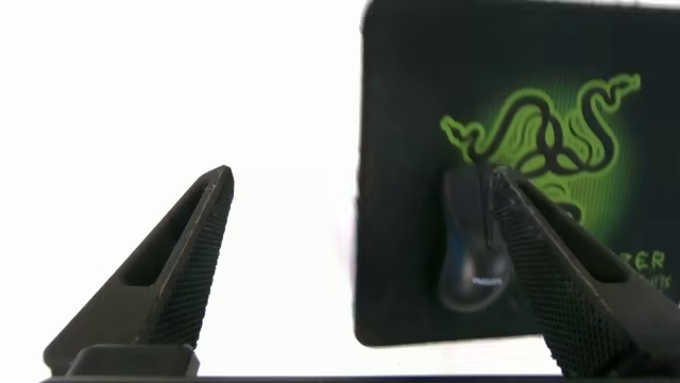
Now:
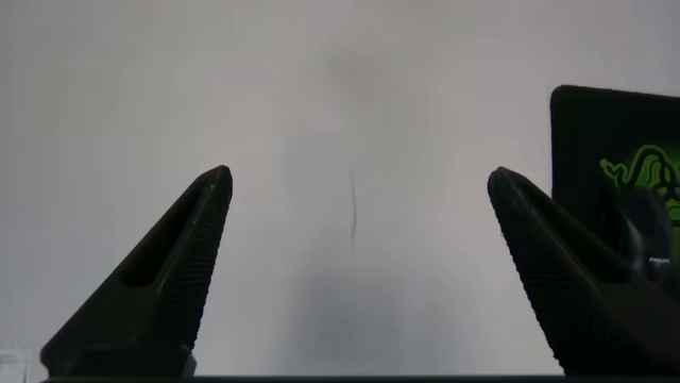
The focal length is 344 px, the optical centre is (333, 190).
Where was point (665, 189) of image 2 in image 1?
[542, 159]
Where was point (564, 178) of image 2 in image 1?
[379, 151]
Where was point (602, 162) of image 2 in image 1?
[445, 122]
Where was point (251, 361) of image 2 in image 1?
out of view
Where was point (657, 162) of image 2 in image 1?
[535, 116]
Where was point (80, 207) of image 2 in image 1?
out of view
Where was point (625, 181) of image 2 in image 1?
[479, 150]
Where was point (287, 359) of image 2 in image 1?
out of view
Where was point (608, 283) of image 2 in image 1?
on the gripper
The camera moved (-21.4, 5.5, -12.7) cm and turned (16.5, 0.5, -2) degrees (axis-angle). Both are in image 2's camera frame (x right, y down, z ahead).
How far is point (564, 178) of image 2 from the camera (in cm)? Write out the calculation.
Match in image 1: (379, 151)
Lens distortion: small
Without the rotation = (379, 151) rotated by (-16.5, -0.5, 2) degrees = (376, 252)
Shift in x = 376 - 564 = -188 px
Pixels from centre = 376 - 333 = 43 px
Depth = (focal length * move right - pixels from centre * move ahead) / shift = (344 * (-21.4) - 43 * (-12.7)) / (-188) = (-7361.6 - (-546.1)) / (-188) = -6815.5 / (-188) = 36.3 cm
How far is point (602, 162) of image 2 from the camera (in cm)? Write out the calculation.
Match in image 1: (445, 122)
Lens distortion: small
Without the rotation = (445, 122) rotated by (-16.5, -0.5, 2) degrees = (441, 226)
Shift in x = 441 - 602 = -161 px
Pixels from centre = 441 - 333 = 108 px
Depth = (focal length * move right - pixels from centre * move ahead) / shift = (344 * (-21.4) - 108 * (-12.7)) / (-161) = (-7361.6 - (-1371.6)) / (-161) = -5990 / (-161) = 37.2 cm
